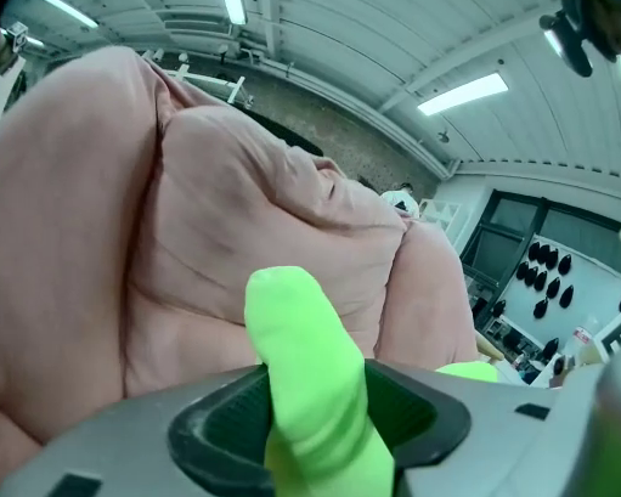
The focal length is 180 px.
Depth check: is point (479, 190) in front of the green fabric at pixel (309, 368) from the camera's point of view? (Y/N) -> N
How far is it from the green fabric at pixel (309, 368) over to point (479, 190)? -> It's about 373 cm.
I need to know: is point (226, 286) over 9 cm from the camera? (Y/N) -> Y
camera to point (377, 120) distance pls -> Somewhere near 260 cm.
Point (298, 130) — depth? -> About 283 cm.
